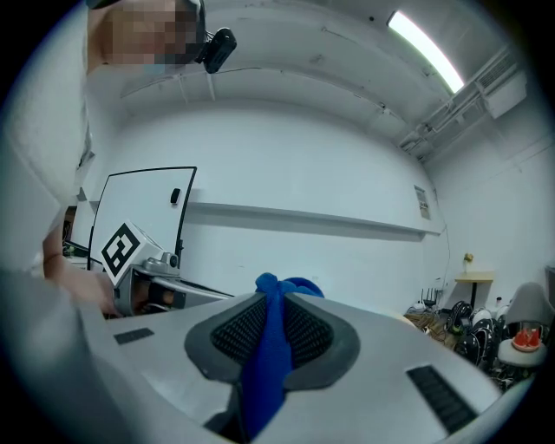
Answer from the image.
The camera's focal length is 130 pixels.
Distance from the spot at (244, 244) to the spot at (227, 254)?
(a) 27.4 inches
(b) 13.4 inches
(c) 6.6 inches
Answer:
c
The spot at (265, 205): less than 100 inches from camera?
(a) No
(b) Yes
Answer:
b
Which one's nearer, the spot at (227, 254) or the spot at (365, 253)?
(a) the spot at (227, 254)
(b) the spot at (365, 253)
Answer:
a
Of the two, the spot at (163, 175) and the spot at (344, 295), which one is farther back?
(a) the spot at (344, 295)
(b) the spot at (163, 175)
Answer:
a
What's the distance from my viewpoint to the spot at (244, 244)?
(a) 42.8 inches
(b) 25.8 inches
Answer:
a
Distance, the spot at (225, 231) to the spot at (344, 295)?
(a) 50.6 inches
(b) 5.3 inches
(c) 23.8 inches
(d) 11.2 inches
Answer:
a
Guess how far the spot at (225, 231) is from the lens.
(a) 42.6 inches
(b) 68.7 inches
(c) 26.4 inches
(d) 16.3 inches
Answer:
a
